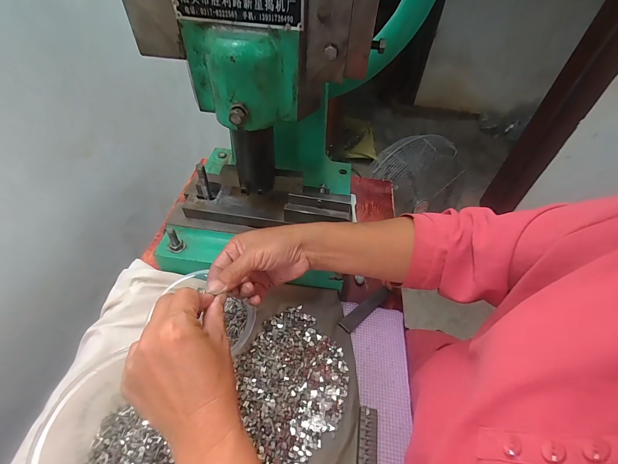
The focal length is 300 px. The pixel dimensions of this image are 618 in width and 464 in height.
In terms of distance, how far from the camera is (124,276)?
0.431 m

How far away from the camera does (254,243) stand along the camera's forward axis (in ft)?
1.025

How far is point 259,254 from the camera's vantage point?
30.4 cm

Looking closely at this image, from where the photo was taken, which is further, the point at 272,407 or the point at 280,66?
the point at 272,407

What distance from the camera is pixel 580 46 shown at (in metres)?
1.109

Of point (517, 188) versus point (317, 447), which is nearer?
point (317, 447)

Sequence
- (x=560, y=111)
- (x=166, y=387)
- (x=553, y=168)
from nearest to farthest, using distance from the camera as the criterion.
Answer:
(x=166, y=387), (x=560, y=111), (x=553, y=168)

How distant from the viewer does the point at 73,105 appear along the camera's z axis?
0.492 metres

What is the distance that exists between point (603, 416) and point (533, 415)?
38mm

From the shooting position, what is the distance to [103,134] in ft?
1.863

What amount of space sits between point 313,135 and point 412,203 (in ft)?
2.656

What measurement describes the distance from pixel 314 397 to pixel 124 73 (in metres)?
0.616

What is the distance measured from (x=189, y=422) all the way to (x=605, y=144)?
1.701 metres

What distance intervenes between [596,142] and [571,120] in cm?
15.7

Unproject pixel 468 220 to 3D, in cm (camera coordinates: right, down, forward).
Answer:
(18.1, -1.3, 34.3)

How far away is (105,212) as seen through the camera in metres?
0.602

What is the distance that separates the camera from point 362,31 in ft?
0.875

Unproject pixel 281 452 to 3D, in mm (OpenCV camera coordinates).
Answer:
(-27, 218, 301)

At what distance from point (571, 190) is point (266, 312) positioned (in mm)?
1621

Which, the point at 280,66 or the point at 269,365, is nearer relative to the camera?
the point at 280,66

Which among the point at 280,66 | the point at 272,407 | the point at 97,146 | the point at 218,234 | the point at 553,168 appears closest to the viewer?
the point at 280,66

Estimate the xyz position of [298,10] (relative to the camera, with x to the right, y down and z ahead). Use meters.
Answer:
(-0.009, -0.186, 0.254)

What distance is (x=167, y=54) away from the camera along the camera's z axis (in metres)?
0.301
